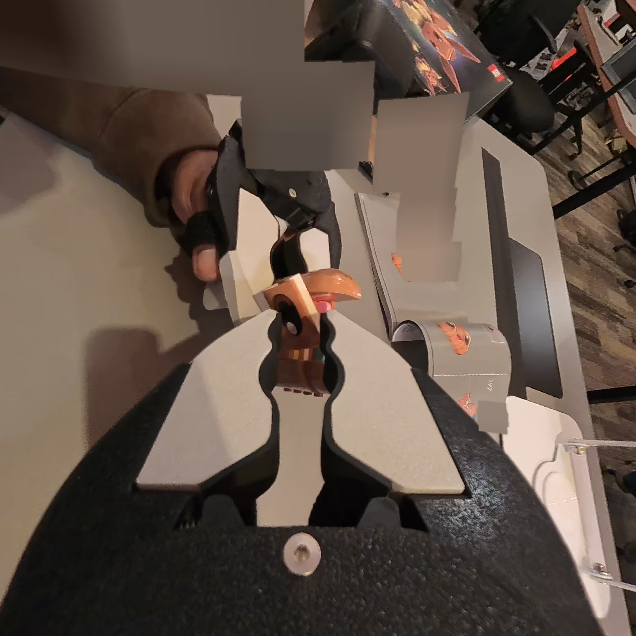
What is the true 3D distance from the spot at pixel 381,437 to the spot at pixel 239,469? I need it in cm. 3.3 cm
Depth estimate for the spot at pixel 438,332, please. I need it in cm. 32.1 cm
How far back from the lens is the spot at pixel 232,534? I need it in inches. 1.9 in
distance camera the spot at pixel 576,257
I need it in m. 2.716 m
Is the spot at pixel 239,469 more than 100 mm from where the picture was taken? Nope
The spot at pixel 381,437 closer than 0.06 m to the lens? Nope
